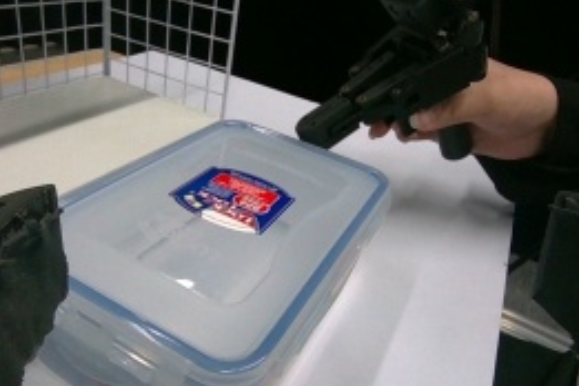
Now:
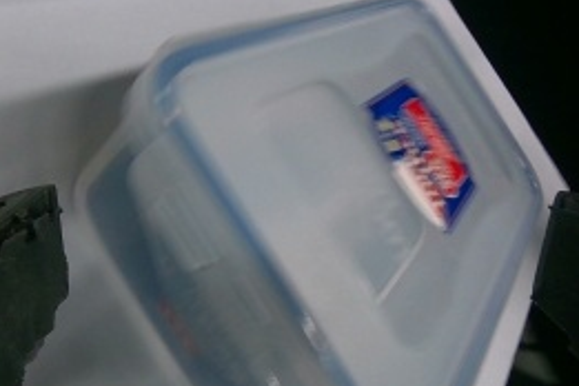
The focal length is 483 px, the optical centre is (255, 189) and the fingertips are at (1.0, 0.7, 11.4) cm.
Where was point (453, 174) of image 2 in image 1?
[266, 199]
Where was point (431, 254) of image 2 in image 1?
[245, 249]
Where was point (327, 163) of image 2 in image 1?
[140, 232]
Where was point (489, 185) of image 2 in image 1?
[310, 194]
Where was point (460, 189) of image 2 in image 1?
[273, 206]
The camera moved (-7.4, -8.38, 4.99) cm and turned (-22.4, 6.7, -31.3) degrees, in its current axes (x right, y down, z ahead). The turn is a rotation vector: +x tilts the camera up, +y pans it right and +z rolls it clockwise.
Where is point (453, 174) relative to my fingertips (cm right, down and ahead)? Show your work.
Match in image 1: (266, 199)
Lens distortion: small
Corrected for the turn = (266, 199) rotated by (22.4, -6.7, 31.3) degrees = (257, 0)
Parallax in x = 257 − 453 = -196 px
Pixels from centre = 257 − 255 = 2 px
Depth = (focal length × move right − pixels from centre × move ahead) / parallax = (483 × (-7.4) − 2 × 4.99) / (-196) = (-3574.2 − 9.98) / (-196) = -3584.18 / (-196) = 18.3 cm
Right of the camera = (x − centre x) × depth / focal length = (453 − 255) × 18.3 / 483 = 7.5 cm
Down from the camera = (y − centre y) × depth / focal length = (174 − 189) × 18.3 / 483 = -0.6 cm
From the fingertips = (right, down, depth) − fingertips = (7.5, -0.6, 18.3) − (1.0, 0.7, 11.4) = (6.5, -1.3, 6.9) cm
Would the fingertips close on that exact spot? no
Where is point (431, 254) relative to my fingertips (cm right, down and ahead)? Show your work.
Match in image 1: (245, 249)
Lens distortion: small
Corrected for the turn = (245, 249) rotated by (22.4, -6.7, 31.3) degrees = (210, 35)
Parallax in x = 210 − 431 = -221 px
Pixels from centre = 210 − 255 = -45 px
Depth = (focal length × move right − pixels from centre × move ahead) / parallax = (483 × (-7.4) − (-45) × 4.99) / (-221) = (-3574.2 − (-224.55)) / (-221) = -3349.65 / (-221) = 15.2 cm
Right of the camera = (x − centre x) × depth / focal length = (431 − 255) × 15.2 / 483 = 5.5 cm
Down from the camera = (y − centre y) × depth / focal length = (254 − 189) × 15.2 / 483 = 2.0 cm
From the fingertips = (right, down, depth) − fingertips = (5.5, 2.0, 15.2) − (1.0, 0.7, 11.4) = (4.5, 1.3, 3.8) cm
Would the fingertips close on that exact spot? no
